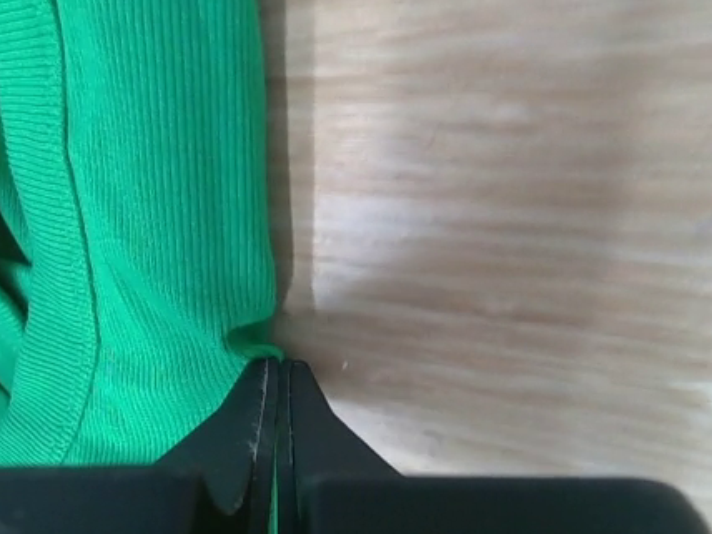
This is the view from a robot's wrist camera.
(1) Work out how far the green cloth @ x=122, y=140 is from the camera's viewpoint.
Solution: 4.9 in.
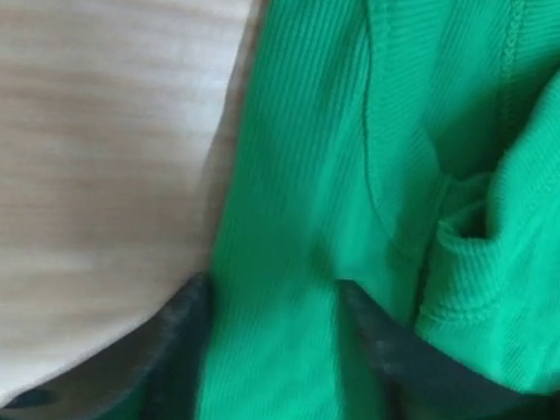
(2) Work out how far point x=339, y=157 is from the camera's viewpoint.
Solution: 5.6 in.
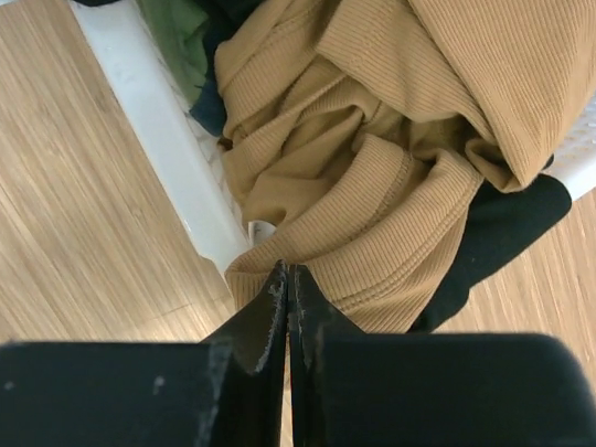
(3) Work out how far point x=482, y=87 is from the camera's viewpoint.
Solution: 5.7 in.
